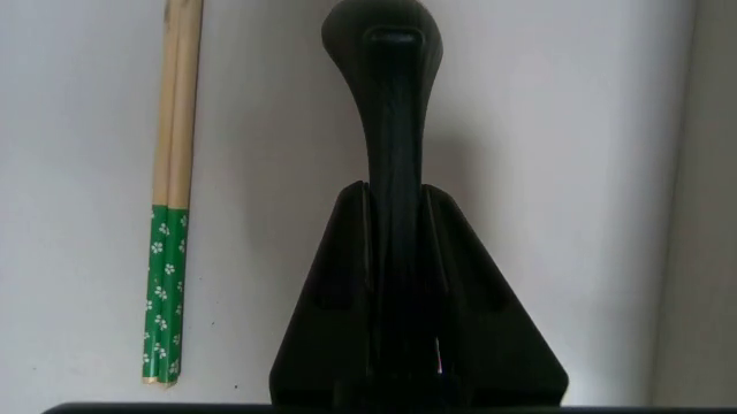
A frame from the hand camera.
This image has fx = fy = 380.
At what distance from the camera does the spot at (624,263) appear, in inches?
6.8 inches.
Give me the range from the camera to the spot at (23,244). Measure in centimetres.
16.2 centimetres.
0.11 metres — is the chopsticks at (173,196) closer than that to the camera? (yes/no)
No.
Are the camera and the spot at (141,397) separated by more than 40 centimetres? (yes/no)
No.
